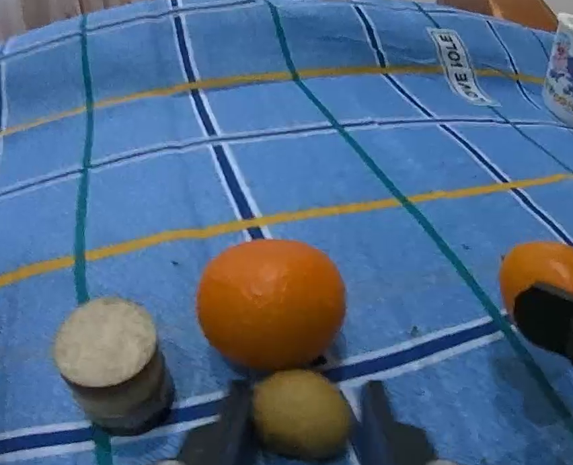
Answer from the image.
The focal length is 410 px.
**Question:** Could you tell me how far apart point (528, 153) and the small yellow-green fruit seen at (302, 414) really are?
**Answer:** The vector from point (528, 153) to the small yellow-green fruit seen at (302, 414) has a length of 24.9cm.

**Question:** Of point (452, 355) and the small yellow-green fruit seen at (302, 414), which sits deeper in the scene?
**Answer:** In this photo, of point (452, 355) and the small yellow-green fruit seen at (302, 414), the more distant one is point (452, 355).

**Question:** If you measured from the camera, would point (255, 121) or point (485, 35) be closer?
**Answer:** Comparing point (255, 121) and point (485, 35), the smaller distance from the camera belongs to point (255, 121).

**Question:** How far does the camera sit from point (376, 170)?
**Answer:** The distance between the camera and point (376, 170) comes out to 21.8cm.

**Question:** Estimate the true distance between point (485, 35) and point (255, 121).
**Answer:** As the crow flies, point (485, 35) to point (255, 121) is 27.1cm.

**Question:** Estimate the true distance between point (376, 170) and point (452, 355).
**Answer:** The real-world distance between point (376, 170) and point (452, 355) is approximately 11.4cm.

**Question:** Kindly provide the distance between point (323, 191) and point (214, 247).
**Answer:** The actual distance between point (323, 191) and point (214, 247) is close to 6.3cm.

